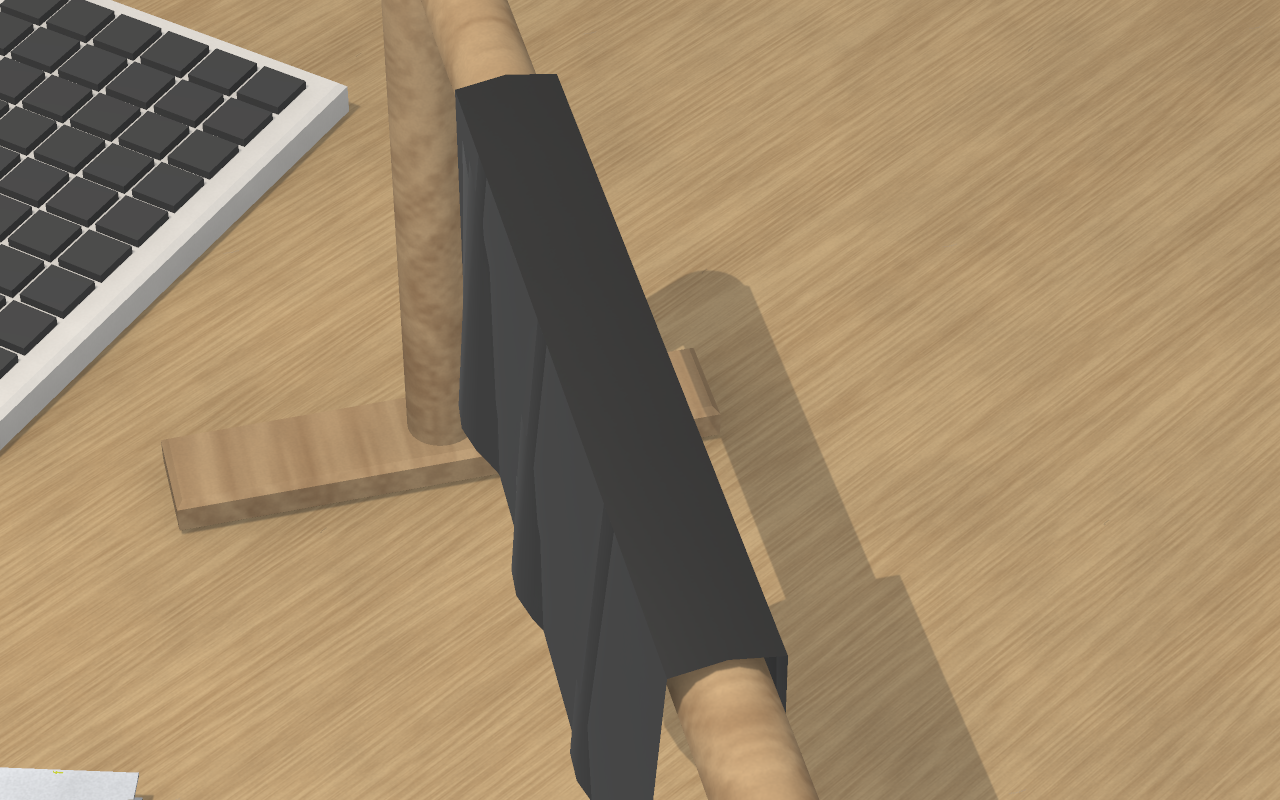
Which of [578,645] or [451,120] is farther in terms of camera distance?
[451,120]

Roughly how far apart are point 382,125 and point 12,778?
0.301m

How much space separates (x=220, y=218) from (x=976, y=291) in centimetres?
23.6

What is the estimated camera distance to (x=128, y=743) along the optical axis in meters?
0.935

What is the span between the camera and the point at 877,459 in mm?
1016

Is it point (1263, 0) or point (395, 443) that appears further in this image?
point (1263, 0)

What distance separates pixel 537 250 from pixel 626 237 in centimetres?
34.0

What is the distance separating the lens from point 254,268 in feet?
3.539

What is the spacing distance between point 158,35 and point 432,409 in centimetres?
21.6

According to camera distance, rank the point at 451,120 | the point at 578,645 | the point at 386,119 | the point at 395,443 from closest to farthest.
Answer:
the point at 578,645, the point at 451,120, the point at 395,443, the point at 386,119

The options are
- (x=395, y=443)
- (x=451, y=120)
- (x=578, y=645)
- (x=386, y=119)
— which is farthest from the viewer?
(x=386, y=119)

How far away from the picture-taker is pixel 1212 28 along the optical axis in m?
1.170

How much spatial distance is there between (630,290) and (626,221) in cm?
35.5

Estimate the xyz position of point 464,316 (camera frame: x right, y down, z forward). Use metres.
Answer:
(-0.041, -0.020, 0.816)

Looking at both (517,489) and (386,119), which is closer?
(517,489)

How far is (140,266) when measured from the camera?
1.058m

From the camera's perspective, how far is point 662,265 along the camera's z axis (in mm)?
1080

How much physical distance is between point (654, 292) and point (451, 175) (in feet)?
0.480

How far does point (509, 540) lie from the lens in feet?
3.253

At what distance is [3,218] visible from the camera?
1.070m

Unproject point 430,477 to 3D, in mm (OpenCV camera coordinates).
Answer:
(-60, 22, 1003)

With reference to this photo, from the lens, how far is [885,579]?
0.980 m

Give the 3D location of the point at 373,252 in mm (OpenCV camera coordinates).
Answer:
(-83, -46, 1084)
